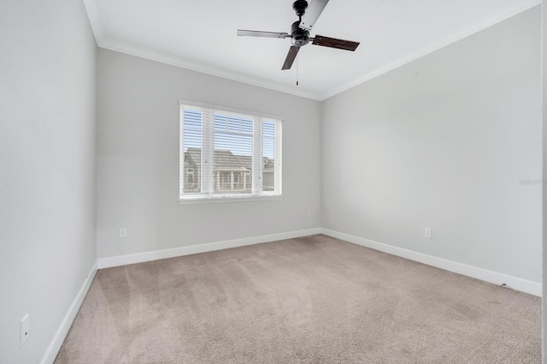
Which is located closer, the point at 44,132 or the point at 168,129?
the point at 44,132

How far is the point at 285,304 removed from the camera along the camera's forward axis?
219 centimetres

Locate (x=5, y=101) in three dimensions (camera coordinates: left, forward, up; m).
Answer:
(1.16, 1.08, 0.35)

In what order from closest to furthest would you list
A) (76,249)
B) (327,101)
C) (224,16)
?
(76,249), (224,16), (327,101)

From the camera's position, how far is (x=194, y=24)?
274cm

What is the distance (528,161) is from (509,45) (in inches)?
46.7

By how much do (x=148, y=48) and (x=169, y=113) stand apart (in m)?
0.83

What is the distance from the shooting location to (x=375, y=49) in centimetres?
324

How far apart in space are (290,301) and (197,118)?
110 inches

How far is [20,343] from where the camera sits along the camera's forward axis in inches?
46.4

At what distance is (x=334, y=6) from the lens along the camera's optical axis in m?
2.46

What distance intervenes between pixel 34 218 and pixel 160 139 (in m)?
2.21

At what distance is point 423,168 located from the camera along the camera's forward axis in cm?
324

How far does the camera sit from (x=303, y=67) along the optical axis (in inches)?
148

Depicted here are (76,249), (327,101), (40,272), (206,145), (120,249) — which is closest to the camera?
(40,272)

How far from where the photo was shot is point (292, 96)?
4.61 m

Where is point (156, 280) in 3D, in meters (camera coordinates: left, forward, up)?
(1.25, 2.67, -1.06)

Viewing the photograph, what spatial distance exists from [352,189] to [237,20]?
3.01 m

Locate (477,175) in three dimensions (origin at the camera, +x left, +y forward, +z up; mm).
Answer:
(-2235, 2728, 71)

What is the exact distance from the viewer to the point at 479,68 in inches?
107

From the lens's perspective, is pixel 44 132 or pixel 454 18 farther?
pixel 454 18

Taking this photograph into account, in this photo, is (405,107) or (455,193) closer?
(455,193)

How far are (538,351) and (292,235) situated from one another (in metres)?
3.27
